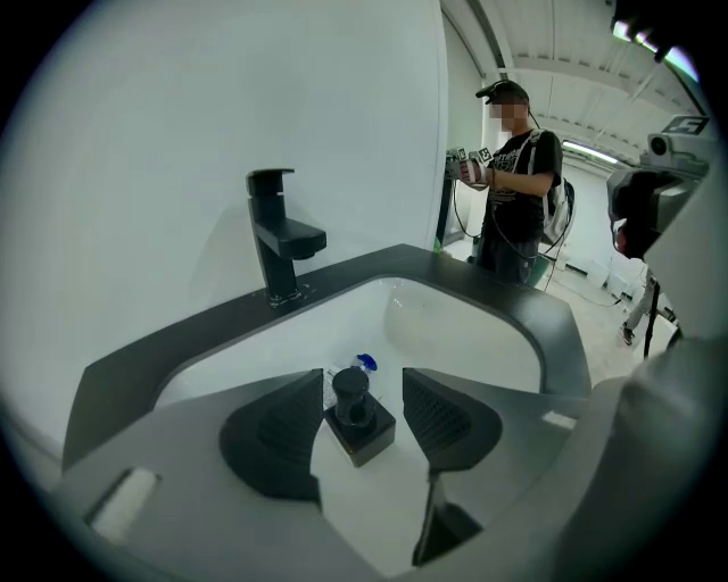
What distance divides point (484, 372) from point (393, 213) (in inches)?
16.82

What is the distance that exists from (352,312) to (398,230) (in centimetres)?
32.3

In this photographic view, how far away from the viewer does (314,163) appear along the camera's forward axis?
10.03 inches

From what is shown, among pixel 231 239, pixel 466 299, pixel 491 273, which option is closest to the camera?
pixel 231 239

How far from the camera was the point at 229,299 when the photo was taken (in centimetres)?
23.8

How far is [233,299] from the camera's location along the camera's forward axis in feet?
0.793

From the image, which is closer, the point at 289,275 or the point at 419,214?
the point at 289,275

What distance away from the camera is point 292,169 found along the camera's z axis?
139 millimetres

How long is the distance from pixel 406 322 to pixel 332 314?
0.484 ft

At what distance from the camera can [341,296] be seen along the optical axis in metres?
0.277

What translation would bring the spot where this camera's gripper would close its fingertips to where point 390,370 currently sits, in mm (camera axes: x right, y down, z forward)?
(37, 92, 182)

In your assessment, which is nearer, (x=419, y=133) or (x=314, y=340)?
(x=314, y=340)

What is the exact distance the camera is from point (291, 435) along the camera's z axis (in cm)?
6.2

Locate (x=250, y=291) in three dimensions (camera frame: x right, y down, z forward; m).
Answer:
(-0.196, 0.003, 0.262)

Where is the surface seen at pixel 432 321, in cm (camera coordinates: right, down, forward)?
(12.3, 5.7, 29.9)

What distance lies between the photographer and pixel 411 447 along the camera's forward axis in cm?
19.6

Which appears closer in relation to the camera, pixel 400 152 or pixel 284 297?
pixel 284 297

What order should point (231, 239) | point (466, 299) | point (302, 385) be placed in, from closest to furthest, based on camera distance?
1. point (302, 385)
2. point (231, 239)
3. point (466, 299)

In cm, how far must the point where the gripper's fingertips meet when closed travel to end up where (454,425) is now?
6.4

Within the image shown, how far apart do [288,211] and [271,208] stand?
0.094m

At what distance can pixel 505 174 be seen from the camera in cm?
51.7

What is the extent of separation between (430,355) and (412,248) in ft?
0.999

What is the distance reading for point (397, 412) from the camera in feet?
0.786

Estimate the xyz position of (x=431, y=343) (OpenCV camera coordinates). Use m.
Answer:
(0.121, 0.100, 0.296)

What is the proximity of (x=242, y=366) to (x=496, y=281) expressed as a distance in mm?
470

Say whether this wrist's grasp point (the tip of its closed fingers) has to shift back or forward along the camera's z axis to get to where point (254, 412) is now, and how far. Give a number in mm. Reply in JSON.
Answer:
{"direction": "back", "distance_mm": 63}

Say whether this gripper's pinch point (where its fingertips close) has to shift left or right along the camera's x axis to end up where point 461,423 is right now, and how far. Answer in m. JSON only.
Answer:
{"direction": "right", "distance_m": 0.027}
